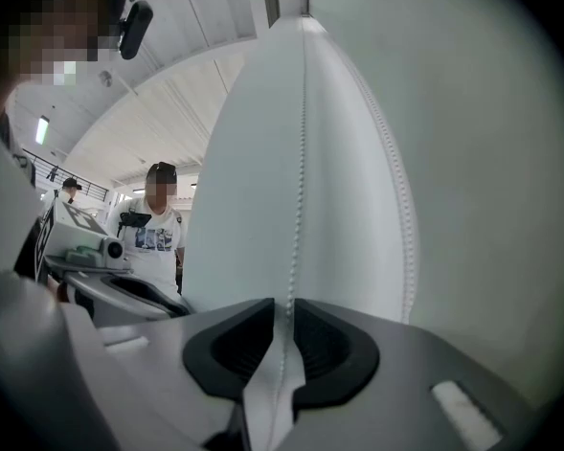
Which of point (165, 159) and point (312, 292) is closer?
point (312, 292)

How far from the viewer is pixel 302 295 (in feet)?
0.359

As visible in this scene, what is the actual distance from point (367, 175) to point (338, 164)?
32 millimetres

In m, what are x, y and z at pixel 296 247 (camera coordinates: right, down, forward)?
(0.012, 0.018, 0.117)

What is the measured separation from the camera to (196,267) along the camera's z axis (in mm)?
122

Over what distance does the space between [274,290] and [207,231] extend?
0.081 metres

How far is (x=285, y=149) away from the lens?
5.27 inches

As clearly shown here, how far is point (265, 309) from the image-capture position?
0.094m

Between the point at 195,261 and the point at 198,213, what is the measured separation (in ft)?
0.157

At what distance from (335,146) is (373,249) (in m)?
0.108

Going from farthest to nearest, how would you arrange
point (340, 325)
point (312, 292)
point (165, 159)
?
1. point (165, 159)
2. point (312, 292)
3. point (340, 325)

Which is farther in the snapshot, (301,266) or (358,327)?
(301,266)

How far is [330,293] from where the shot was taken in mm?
109

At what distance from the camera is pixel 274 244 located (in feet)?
0.389

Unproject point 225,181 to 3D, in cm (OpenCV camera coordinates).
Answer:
(-5.5, -4.3, 13.3)

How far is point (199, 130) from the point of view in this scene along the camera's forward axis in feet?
5.837

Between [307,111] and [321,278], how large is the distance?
180 mm

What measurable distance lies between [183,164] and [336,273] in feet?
11.338

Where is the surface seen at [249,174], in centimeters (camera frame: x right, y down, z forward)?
(-3.1, -4.8, 13.2)

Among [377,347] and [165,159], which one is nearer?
[377,347]

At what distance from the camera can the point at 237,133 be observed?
14.2 cm

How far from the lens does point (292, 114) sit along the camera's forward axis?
143 mm

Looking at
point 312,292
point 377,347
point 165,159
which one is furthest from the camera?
point 165,159
